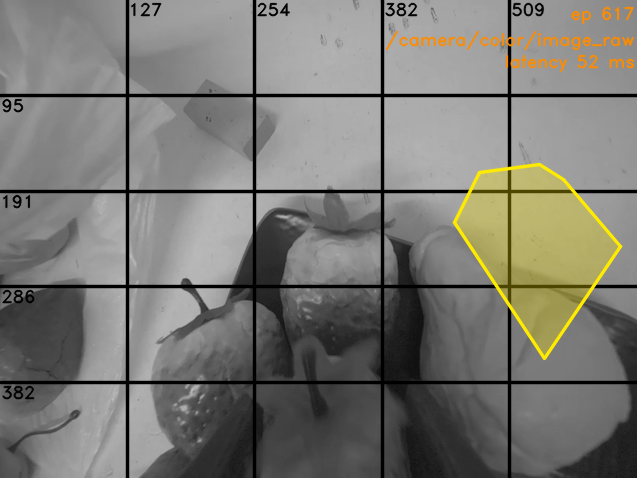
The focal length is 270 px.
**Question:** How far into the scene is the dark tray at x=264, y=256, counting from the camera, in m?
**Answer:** 0.156 m.

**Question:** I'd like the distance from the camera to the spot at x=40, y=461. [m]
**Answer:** 0.156 m.

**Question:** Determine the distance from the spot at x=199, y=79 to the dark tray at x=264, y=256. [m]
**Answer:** 0.164 m.

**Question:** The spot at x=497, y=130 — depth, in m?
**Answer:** 0.177 m.

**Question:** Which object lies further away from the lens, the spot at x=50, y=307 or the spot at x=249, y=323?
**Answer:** The spot at x=50, y=307.

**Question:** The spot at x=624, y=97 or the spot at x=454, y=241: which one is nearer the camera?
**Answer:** The spot at x=454, y=241.

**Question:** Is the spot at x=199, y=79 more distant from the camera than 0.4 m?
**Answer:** No.

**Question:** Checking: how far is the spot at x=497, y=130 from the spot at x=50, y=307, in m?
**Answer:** 0.300 m.

